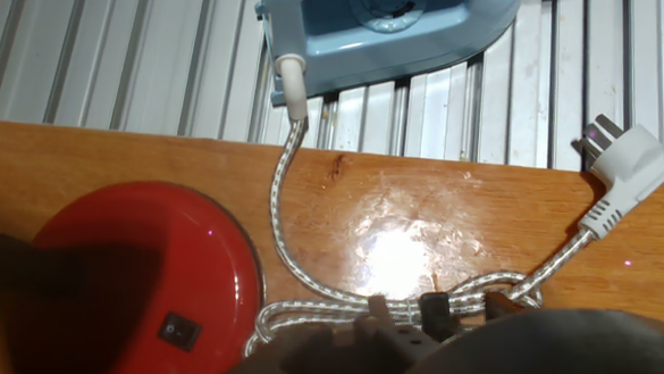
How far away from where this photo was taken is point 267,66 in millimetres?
341

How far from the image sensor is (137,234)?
0.952 feet

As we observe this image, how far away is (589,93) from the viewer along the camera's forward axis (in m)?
0.321

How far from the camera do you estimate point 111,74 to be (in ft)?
1.141

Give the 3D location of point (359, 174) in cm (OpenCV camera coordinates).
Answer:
(1.7, -0.8, 31.6)

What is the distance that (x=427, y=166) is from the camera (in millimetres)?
315

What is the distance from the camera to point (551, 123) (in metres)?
0.319

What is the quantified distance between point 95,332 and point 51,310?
0.028 metres

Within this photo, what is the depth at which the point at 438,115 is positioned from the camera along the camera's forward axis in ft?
1.066

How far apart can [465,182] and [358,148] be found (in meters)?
0.070

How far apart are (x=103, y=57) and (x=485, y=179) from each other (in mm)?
263

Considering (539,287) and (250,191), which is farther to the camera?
(250,191)

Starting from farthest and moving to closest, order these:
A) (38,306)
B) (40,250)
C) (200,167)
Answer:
1. (200,167)
2. (38,306)
3. (40,250)

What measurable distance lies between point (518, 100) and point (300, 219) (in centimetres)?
15.7

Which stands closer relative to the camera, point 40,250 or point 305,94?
point 40,250

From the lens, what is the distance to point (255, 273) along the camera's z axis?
0.955 feet

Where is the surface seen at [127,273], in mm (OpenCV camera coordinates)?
(-111, 47, 285)

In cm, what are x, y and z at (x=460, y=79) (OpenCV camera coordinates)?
(8.3, -7.0, 32.9)

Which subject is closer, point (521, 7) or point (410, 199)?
point (410, 199)

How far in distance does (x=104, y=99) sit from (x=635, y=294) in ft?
1.139

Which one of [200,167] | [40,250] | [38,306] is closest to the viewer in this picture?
[40,250]

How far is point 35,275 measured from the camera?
0.249 m

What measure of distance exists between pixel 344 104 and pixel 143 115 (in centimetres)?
13.1
